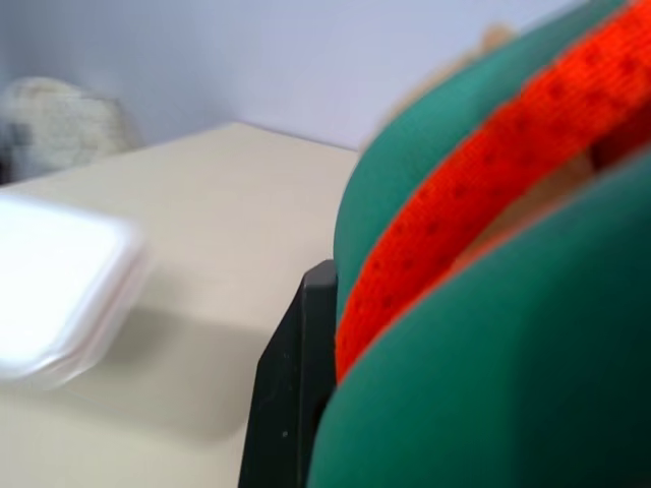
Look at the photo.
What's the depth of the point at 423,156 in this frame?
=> 6.5 cm
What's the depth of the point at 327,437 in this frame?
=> 6.7 cm
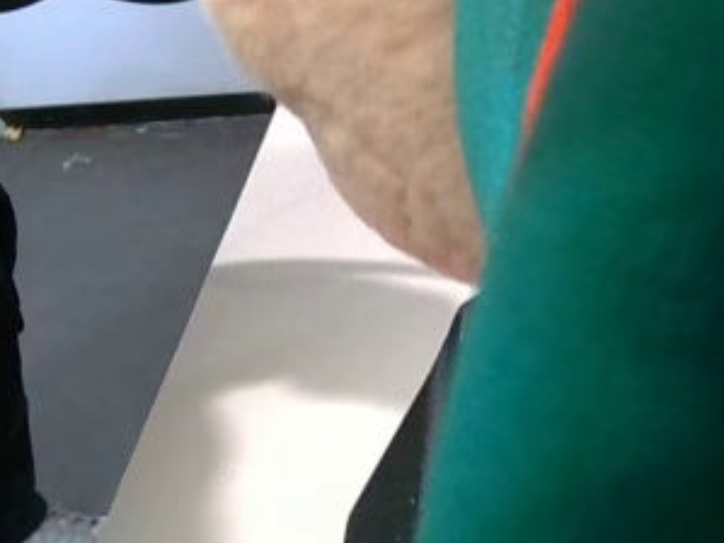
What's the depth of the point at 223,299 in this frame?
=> 42.8 cm
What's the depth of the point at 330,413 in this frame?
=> 36.4 cm
